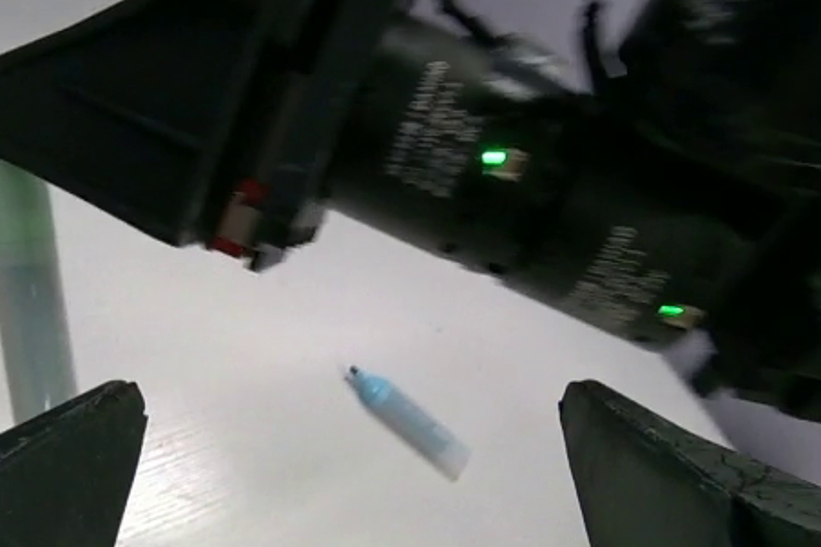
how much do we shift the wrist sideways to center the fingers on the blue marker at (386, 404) right: 1.2 cm
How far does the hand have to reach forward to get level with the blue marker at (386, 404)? 17.5 cm
